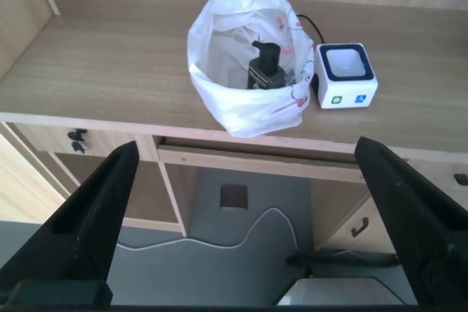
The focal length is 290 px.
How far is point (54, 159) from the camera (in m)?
0.740
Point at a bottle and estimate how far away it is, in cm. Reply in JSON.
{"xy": [266, 73], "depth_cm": 44.9}
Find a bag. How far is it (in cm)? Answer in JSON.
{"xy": [252, 113], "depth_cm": 44.3}
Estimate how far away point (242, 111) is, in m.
0.439
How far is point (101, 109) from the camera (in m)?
0.539
